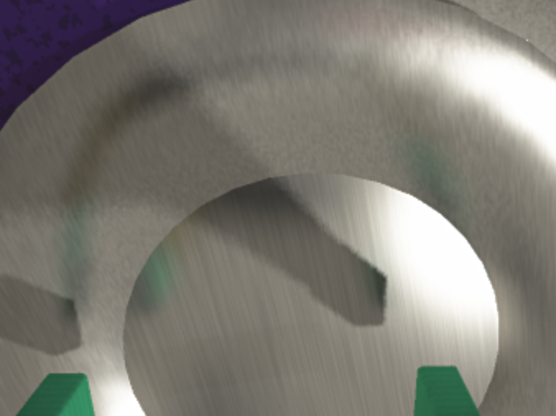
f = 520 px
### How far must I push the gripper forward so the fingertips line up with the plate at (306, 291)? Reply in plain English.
0.025 metres along the approach axis.

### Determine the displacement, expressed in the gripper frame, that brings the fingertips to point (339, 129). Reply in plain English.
The fingertips need to go 0.018 metres to the right, 0.051 metres up and 0.021 metres forward.

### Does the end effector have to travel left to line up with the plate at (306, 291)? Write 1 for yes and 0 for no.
0

